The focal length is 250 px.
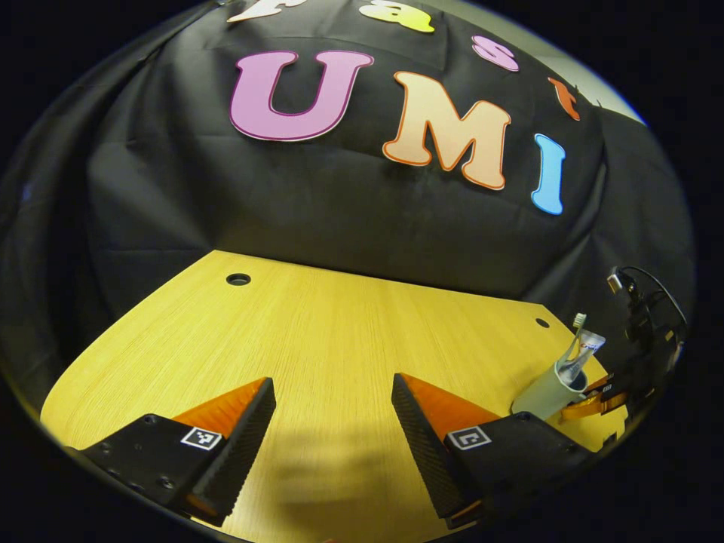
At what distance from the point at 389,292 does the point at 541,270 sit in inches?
22.35

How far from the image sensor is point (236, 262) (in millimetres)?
495

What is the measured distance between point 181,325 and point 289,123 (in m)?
0.476

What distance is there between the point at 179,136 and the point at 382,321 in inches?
25.68

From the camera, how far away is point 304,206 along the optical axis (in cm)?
50.0

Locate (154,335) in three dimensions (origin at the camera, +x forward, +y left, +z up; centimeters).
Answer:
(23.0, 28.2, -10.0)

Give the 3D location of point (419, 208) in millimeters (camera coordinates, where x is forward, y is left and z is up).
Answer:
(524, -133, 162)

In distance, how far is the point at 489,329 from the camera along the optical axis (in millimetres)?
475

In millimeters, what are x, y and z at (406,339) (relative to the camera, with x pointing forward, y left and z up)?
(390, -78, -130)

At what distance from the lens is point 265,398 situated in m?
0.117

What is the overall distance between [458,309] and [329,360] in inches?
14.36

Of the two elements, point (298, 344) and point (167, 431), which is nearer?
point (167, 431)

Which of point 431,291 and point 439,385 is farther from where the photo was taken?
point 431,291

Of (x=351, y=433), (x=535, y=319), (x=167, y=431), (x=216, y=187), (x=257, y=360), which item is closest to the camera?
(x=167, y=431)

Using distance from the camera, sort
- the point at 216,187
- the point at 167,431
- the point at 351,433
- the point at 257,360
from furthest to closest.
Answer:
the point at 216,187 > the point at 257,360 > the point at 351,433 > the point at 167,431

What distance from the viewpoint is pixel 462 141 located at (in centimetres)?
45.5

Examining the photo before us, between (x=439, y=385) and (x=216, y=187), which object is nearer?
(x=439, y=385)

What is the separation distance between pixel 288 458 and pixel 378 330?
0.276 metres

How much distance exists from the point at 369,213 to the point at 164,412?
534mm

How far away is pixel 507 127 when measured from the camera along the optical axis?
1.443 ft

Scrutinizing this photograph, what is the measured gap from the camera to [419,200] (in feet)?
1.694

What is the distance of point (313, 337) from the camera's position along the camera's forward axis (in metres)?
0.340

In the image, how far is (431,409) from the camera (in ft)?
0.339
